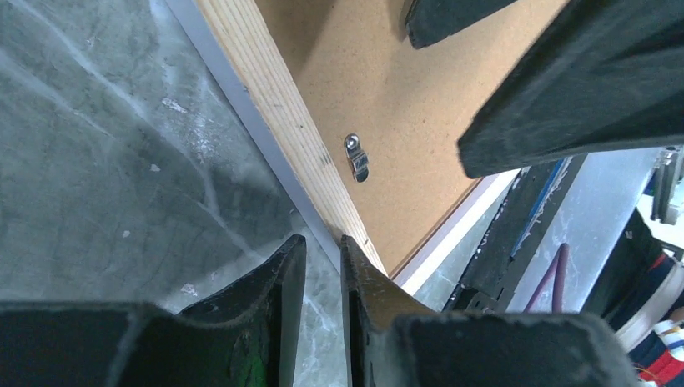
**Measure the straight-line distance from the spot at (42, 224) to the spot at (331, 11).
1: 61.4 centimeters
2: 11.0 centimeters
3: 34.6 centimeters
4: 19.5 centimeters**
2

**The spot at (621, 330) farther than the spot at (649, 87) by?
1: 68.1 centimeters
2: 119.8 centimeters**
1

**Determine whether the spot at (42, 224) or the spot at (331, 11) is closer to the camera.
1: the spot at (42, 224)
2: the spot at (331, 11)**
1

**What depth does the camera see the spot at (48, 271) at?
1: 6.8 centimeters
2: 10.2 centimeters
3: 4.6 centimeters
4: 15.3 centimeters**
2

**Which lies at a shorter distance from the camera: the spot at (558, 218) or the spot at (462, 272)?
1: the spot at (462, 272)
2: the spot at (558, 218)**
1

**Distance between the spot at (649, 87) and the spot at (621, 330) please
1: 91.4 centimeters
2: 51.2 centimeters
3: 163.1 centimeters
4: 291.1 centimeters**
1

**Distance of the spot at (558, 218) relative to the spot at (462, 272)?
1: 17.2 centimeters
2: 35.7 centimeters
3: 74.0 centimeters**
1

